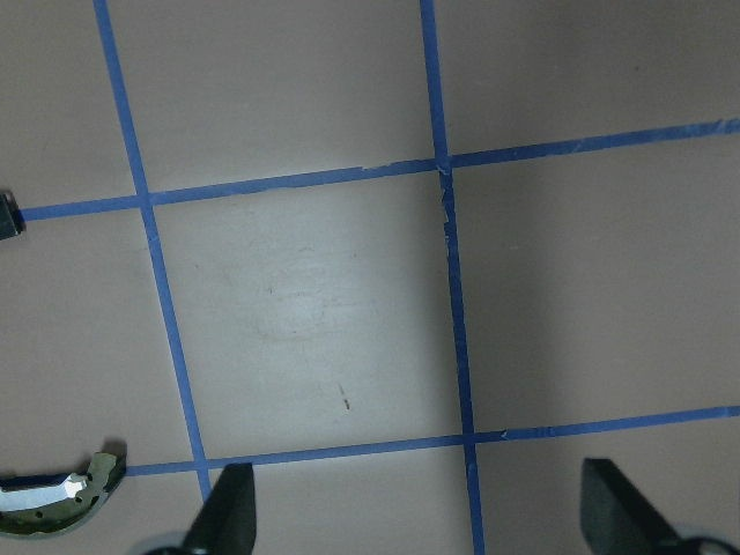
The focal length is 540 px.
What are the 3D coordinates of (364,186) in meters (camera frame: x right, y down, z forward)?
(-0.007, -0.074, 0.426)

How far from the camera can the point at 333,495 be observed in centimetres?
49.1

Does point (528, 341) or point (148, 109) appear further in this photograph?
point (528, 341)

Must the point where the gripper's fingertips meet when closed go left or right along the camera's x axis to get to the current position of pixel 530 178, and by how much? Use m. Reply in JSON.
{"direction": "right", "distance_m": 0.111}

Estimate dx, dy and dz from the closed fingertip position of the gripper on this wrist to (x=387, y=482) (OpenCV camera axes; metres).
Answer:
(0.001, 0.127, 0.327)

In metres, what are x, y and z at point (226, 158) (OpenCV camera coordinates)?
(-0.116, -0.095, 0.423)

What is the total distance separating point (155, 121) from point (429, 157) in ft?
0.706

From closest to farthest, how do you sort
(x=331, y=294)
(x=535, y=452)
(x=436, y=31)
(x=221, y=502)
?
1. (x=221, y=502)
2. (x=436, y=31)
3. (x=331, y=294)
4. (x=535, y=452)

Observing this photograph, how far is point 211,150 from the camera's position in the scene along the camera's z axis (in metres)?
0.422

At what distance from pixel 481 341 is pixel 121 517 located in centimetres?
37.2

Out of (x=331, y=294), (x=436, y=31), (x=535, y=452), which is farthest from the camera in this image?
(x=535, y=452)

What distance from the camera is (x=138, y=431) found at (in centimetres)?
48.0

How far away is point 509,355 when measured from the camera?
0.456m

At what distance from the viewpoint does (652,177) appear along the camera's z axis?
41.9cm

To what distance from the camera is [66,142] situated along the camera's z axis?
1.386 feet

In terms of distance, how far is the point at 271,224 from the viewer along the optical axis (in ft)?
1.424

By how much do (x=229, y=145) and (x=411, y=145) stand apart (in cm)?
14.2

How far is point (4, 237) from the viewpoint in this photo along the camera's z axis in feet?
1.408

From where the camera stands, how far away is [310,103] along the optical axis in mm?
411

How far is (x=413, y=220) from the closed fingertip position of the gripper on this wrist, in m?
0.291

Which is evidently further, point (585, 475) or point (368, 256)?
point (368, 256)

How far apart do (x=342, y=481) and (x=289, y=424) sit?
73 millimetres

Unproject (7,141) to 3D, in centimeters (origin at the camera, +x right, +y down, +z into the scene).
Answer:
(-29.0, -10.9, 42.3)

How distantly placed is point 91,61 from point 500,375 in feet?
1.349

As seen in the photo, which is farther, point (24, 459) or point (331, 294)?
point (24, 459)

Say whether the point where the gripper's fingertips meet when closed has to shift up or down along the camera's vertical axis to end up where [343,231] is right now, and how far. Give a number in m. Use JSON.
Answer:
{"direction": "up", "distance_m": 0.096}
